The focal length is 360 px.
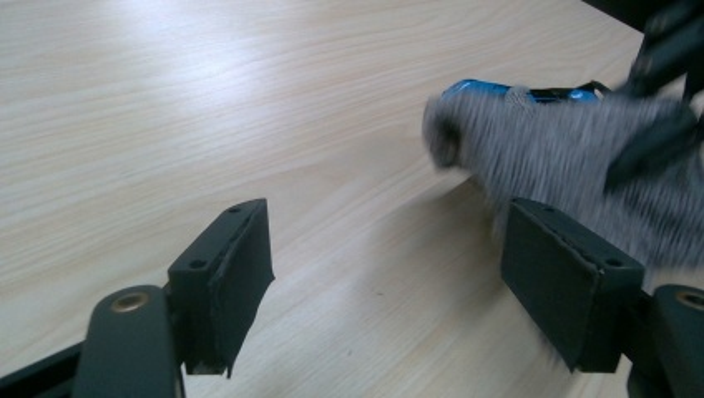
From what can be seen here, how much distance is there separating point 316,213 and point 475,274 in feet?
0.300

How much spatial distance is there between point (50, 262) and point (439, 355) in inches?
6.86

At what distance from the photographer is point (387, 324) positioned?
6.55 inches

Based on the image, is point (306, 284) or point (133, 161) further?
point (133, 161)

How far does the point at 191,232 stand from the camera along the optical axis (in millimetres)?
175

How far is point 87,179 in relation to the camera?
0.181 meters

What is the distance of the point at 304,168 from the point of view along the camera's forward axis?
214mm

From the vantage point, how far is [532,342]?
0.174 m

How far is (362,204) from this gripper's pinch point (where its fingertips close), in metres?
0.093

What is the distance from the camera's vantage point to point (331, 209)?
0.200 m

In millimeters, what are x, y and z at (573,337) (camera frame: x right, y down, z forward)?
(42, 26, 68)

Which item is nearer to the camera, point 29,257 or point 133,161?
point 29,257

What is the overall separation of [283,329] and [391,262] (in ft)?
0.207

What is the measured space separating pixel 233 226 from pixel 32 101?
8.10 inches

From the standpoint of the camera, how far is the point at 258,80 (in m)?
0.257

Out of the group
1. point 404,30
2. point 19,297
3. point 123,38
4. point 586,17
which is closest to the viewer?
point 19,297

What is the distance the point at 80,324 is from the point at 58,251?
37 mm

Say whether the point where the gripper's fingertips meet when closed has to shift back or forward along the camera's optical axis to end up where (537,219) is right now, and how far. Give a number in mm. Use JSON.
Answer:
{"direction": "back", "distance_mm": 30}

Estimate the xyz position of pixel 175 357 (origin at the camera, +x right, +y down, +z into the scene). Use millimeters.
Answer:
(-26, 23, 53)

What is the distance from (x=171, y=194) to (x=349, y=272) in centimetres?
10.0

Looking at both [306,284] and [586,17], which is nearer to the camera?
[306,284]

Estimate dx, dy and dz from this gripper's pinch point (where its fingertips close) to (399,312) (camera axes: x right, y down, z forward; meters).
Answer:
(0.013, 0.046, 0.057)

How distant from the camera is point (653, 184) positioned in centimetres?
14.4

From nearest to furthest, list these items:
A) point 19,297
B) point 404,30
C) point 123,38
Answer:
point 19,297, point 123,38, point 404,30

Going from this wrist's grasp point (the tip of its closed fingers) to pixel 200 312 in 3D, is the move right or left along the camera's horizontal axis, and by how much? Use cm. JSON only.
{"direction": "left", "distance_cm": 3.8}

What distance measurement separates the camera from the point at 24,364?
130mm

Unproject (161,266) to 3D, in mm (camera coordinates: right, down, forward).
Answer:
(-86, 30, 162)
